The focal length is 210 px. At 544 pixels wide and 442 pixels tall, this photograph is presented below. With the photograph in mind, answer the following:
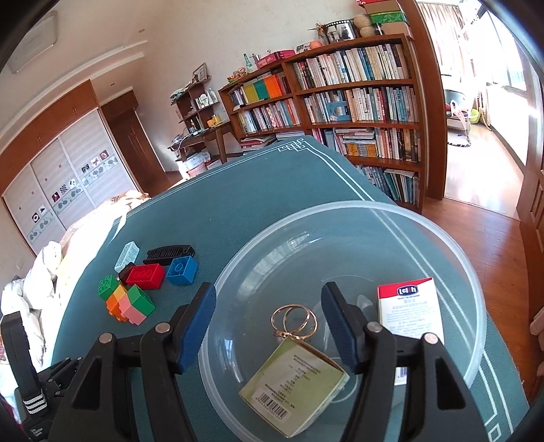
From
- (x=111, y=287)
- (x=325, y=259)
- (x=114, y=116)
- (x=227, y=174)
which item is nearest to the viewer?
(x=325, y=259)

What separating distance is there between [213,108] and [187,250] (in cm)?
239.3

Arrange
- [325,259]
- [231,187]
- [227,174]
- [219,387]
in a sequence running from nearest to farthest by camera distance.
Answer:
[219,387], [325,259], [231,187], [227,174]

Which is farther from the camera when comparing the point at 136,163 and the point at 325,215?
the point at 136,163

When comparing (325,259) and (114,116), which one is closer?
(325,259)

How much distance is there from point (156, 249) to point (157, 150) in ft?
16.050

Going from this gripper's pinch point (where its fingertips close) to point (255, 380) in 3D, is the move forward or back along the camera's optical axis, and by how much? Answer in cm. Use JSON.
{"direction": "back", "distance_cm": 3.0}

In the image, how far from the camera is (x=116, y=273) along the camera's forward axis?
0.325m

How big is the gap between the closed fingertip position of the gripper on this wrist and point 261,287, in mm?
75

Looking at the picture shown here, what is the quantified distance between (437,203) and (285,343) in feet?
5.015

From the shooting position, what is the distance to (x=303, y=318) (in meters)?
0.163

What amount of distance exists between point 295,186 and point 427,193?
1354 mm

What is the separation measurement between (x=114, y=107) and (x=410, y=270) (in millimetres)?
5333

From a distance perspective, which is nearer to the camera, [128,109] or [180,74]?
[180,74]

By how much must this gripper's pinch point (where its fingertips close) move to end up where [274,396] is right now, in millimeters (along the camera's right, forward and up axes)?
(3, -41, -53)

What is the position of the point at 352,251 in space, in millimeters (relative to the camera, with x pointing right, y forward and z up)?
(82, 193, -19)

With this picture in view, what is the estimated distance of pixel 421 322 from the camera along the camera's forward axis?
0.100 metres

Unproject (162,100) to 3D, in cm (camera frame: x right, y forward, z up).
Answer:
(-178.5, 267.6, 222.3)

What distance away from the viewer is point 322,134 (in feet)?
4.284

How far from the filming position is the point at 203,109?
2.021 meters

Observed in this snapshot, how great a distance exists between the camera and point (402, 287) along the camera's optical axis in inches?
4.89

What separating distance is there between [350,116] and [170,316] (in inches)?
52.65

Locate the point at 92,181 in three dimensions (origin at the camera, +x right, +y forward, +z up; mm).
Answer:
(-2722, 2314, 794)

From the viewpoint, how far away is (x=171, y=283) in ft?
0.836

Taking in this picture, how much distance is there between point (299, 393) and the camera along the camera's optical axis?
86mm

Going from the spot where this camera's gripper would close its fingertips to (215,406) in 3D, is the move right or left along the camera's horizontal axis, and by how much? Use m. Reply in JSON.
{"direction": "left", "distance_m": 0.037}

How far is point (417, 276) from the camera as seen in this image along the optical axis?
147mm
